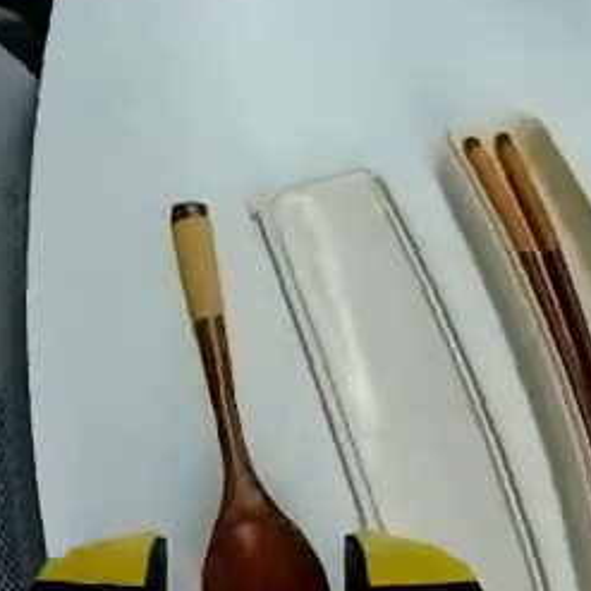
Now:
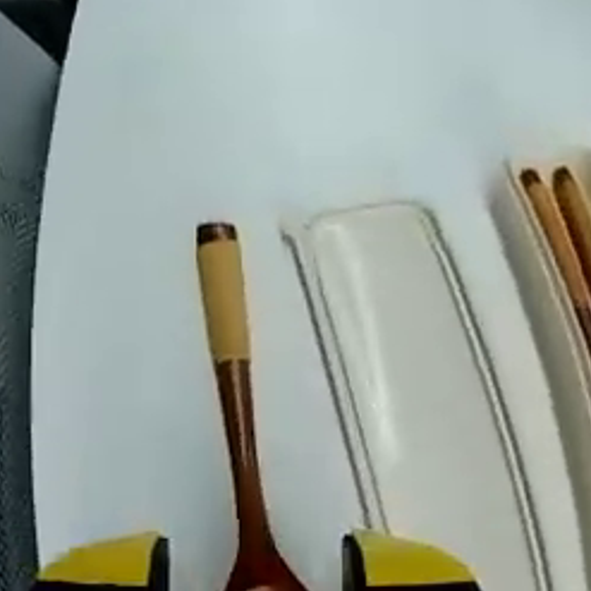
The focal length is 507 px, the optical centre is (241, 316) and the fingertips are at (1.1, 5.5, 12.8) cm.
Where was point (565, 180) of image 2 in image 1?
[506, 144]
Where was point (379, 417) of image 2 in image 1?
[349, 371]
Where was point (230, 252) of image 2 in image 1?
[202, 228]
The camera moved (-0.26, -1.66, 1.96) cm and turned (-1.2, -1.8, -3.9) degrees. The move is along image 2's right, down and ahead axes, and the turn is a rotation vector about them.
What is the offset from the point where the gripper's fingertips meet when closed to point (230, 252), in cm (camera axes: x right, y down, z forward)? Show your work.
In image 1: (202, 228)
Lens distortion: small
With the camera's turn undone = (202, 228) rotated by (1.2, 1.8, 3.9) degrees = (224, 215)
Shift in y = 215 − 252 = -37 px
Pixels from centre = 215 − 316 = -101 px
Depth = (focal length × move down − pixels from centre × move ahead) ÷ shift = (507 × (-1.66) − (-101) × 1.96) ÷ (-37) = (-841.62 − (-197.96)) ÷ (-37) = -643.66 ÷ (-37) = 17.4 cm
Right of the camera = (x − centre x) × depth ÷ focal length = (230 − 241) × 17.4 ÷ 507 = -0.4 cm
Down from the camera = (y − centre y) × depth ÷ focal length = (252 − 316) × 17.4 ÷ 507 = -2.2 cm
Offset = (right, down, depth) − fingertips = (-0.4, -2.2, 17.4) − (1.1, 5.5, 12.8) = (-1.5, -7.7, 4.6) cm
Between the fingers? no
